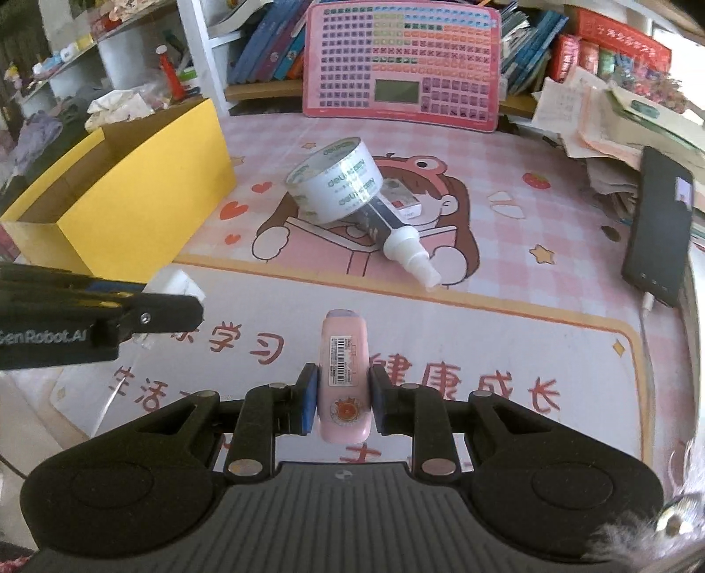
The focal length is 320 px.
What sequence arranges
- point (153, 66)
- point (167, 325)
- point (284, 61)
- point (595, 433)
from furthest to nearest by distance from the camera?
1. point (153, 66)
2. point (284, 61)
3. point (595, 433)
4. point (167, 325)

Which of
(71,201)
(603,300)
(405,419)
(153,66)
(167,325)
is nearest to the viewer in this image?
(405,419)

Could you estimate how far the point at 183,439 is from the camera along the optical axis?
0.06 meters

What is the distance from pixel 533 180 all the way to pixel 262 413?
40.4 cm

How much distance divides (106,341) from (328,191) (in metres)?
0.21

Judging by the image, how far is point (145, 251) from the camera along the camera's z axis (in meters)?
0.27

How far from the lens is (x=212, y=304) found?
26.4 centimetres

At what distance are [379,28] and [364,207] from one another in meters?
0.37

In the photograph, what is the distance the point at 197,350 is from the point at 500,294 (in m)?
0.24

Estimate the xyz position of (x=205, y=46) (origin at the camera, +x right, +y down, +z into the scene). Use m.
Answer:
(-0.256, -0.472, 0.457)

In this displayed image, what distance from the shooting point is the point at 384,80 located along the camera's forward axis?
1.427 feet

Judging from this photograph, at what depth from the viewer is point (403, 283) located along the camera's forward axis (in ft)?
0.84

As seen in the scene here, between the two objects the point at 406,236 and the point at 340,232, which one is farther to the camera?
the point at 340,232

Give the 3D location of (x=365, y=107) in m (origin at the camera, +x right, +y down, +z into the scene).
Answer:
(0.039, -0.296, 0.465)

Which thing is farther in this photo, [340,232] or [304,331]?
[340,232]

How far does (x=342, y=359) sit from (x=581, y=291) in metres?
0.23

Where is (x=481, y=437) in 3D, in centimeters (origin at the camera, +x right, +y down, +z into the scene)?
(3.6, 3.6, 7.2)

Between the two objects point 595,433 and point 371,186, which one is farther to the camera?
point 371,186

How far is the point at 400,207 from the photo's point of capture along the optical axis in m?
0.29

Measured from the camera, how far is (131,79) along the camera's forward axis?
0.67 metres

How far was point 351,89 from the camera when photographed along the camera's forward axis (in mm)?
456

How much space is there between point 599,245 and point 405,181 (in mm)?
228

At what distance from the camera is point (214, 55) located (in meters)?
0.50
